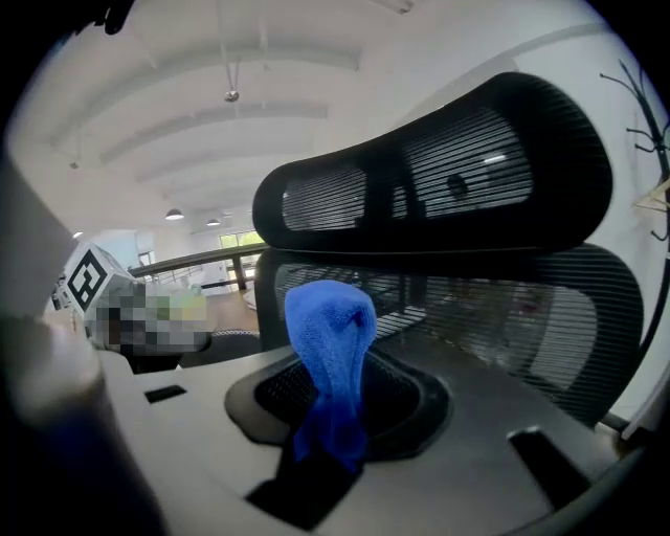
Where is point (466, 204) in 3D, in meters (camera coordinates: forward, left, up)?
(0.093, -0.093, 0.045)

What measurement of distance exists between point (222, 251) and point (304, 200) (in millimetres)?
1048

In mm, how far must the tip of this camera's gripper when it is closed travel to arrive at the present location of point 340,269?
105

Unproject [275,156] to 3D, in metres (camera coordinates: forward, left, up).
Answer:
(3.826, 1.796, 3.155)

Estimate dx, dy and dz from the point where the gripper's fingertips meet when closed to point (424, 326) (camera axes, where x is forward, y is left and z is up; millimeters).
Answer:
(38, -94, -7)

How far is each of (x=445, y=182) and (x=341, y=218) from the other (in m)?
0.111

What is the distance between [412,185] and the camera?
12.3 cm

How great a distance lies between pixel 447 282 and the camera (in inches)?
4.93

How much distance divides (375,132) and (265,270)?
2.253 metres

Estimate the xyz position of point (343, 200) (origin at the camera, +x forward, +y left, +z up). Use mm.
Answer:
(177, -6, 78)

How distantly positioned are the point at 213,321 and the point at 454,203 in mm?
751

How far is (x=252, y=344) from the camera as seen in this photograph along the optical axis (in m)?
0.385

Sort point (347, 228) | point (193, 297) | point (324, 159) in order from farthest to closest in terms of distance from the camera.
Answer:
point (193, 297) > point (324, 159) > point (347, 228)

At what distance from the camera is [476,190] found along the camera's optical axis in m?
0.085

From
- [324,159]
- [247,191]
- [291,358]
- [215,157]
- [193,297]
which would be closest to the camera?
[291,358]

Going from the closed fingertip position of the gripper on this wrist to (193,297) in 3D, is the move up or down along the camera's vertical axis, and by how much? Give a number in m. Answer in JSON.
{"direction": "down", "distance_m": 0.053}

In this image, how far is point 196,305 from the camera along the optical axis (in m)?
0.433

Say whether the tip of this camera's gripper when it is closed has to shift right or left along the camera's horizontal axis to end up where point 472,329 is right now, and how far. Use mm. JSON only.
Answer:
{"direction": "right", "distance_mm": 127}

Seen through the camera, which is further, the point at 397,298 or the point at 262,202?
the point at 262,202

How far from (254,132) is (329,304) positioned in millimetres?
4541

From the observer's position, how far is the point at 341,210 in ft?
0.588

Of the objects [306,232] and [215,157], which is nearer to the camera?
[306,232]

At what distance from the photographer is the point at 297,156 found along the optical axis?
4.066 metres

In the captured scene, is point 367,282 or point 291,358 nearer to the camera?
point 291,358

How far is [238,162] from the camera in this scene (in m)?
3.601

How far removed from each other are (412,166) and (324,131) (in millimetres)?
4373

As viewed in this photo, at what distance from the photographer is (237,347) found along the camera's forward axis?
1.215ft
